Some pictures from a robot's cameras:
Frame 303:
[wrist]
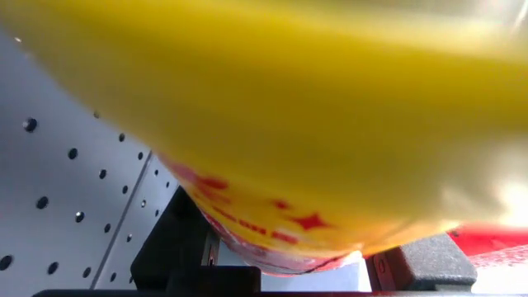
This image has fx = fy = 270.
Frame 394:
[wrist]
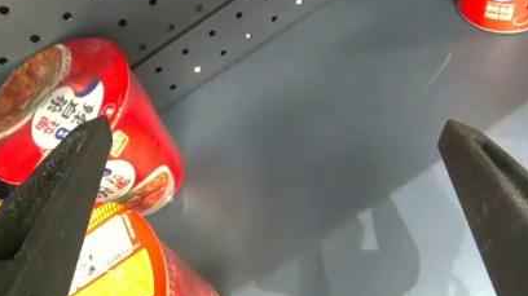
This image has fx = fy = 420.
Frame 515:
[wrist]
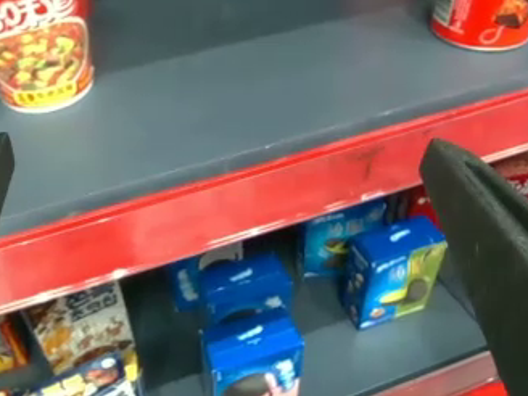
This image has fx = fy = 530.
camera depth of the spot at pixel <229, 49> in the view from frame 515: 0.397 metres
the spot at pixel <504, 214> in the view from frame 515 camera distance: 0.103 metres
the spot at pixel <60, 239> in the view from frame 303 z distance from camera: 0.128 metres
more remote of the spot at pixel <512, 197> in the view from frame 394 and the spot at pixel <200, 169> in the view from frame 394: the spot at pixel <200, 169> in the view from frame 394
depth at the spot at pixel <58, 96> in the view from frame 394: 0.241 metres
